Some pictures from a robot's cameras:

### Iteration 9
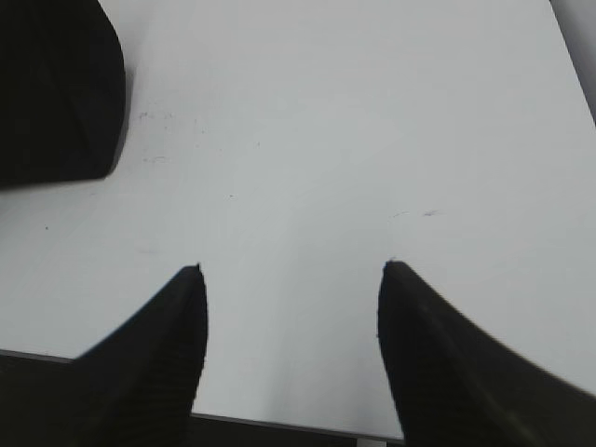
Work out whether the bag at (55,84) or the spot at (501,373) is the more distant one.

bag at (55,84)

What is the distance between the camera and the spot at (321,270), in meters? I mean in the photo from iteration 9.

0.372

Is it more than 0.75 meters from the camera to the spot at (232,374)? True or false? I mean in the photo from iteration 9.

false


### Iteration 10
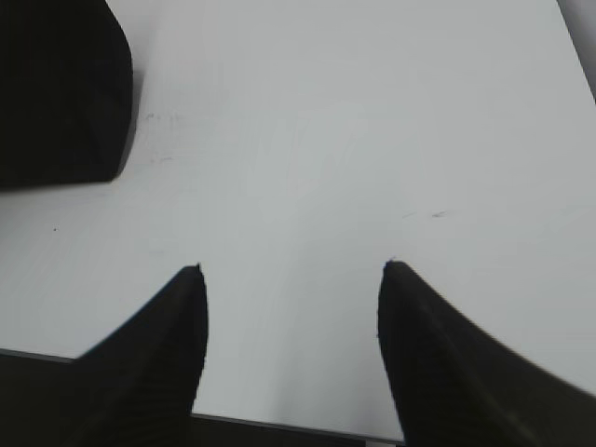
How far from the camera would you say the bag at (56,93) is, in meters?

0.352

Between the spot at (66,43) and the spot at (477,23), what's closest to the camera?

spot at (66,43)

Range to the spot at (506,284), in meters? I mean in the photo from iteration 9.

0.363

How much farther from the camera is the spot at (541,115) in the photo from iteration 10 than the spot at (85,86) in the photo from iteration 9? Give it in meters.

0.075

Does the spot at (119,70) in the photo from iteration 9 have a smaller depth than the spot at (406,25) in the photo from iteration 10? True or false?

true

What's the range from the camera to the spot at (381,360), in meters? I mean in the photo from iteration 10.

0.334

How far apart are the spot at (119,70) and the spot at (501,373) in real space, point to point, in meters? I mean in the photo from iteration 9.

0.450

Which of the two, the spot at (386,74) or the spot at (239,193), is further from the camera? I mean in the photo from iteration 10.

spot at (386,74)

